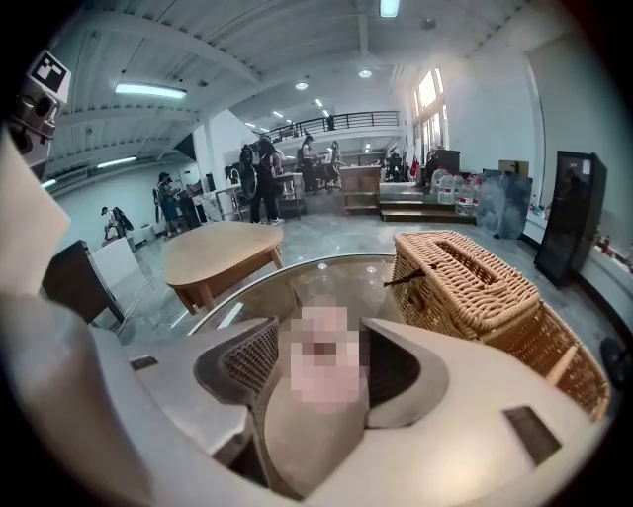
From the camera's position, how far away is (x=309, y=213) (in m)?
3.018

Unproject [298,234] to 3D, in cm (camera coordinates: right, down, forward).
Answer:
(-27.0, -20.6, 200.1)

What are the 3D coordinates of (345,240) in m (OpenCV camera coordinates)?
(0.303, -0.103, 1.629)

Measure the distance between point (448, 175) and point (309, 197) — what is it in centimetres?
254.4

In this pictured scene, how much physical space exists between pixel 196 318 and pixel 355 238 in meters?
1.630

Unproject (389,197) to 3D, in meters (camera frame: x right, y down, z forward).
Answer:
(1.257, -0.919, 2.430)

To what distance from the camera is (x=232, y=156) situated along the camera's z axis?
11.362ft

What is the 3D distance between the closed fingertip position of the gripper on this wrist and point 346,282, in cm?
24.8

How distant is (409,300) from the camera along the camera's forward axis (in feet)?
0.531

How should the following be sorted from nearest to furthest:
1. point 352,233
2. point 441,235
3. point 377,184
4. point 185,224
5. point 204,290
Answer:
point 441,235 < point 204,290 < point 352,233 < point 377,184 < point 185,224

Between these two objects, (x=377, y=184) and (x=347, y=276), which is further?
(x=377, y=184)

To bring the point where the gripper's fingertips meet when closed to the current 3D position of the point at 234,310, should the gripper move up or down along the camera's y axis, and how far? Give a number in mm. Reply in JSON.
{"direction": "down", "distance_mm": 69}

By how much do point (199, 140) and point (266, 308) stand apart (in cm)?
524.6

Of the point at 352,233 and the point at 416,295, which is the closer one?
the point at 416,295

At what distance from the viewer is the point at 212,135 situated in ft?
8.487

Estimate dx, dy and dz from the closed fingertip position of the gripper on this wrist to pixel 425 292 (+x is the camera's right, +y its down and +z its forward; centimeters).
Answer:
(13.0, -0.3, 4.0)

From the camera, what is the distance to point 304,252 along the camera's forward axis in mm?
1494

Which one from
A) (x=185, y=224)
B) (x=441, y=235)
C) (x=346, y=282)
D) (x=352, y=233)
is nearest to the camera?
(x=441, y=235)

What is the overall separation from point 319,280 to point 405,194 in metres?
2.914

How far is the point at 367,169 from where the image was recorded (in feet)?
6.890

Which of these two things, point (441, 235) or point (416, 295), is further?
point (441, 235)

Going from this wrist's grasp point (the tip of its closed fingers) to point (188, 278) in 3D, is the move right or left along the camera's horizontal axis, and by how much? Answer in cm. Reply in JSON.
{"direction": "left", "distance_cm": 37.5}

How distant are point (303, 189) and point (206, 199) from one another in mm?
2317

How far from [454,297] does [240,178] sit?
2.628 metres

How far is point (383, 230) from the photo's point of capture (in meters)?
1.765

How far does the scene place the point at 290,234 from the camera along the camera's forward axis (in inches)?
80.39

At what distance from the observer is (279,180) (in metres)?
2.428
